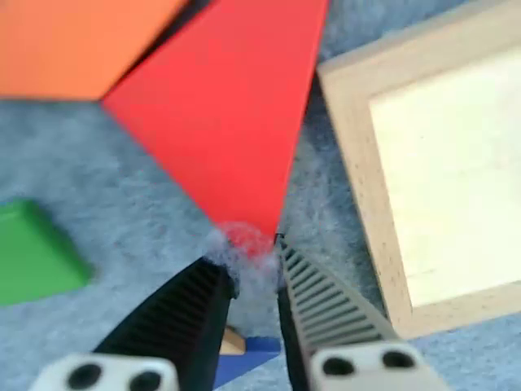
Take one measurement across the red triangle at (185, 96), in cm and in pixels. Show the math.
Actual size ≈ 4.4 cm
Edges: (120, 81), (301, 123)
Apparent size = √((301 - 120)² + (123 - 81)²) = 186 px
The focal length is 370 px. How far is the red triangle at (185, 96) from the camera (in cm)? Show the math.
Depth = focal length · actual size / apparent size = 370 · 4.4 / 186 = 8.8 cm
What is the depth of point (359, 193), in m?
0.107
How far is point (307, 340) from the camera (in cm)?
8.3
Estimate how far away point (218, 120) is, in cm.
9.0
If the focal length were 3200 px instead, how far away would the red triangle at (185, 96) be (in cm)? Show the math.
Depth = focal length · actual size / apparent size = 3200 · 4.4 / 186 = 75.7 cm
